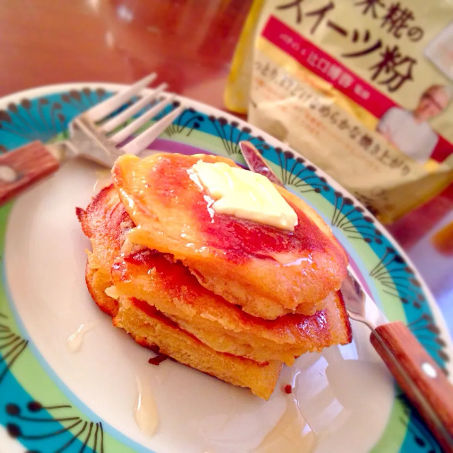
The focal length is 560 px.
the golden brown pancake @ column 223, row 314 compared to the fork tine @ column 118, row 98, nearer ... golden brown pancake
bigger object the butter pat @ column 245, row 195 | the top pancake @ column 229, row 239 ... top pancake
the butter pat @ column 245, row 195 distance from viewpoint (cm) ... 21
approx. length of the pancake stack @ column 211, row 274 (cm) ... 11
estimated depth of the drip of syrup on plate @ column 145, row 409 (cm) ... 20
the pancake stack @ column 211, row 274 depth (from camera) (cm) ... 20
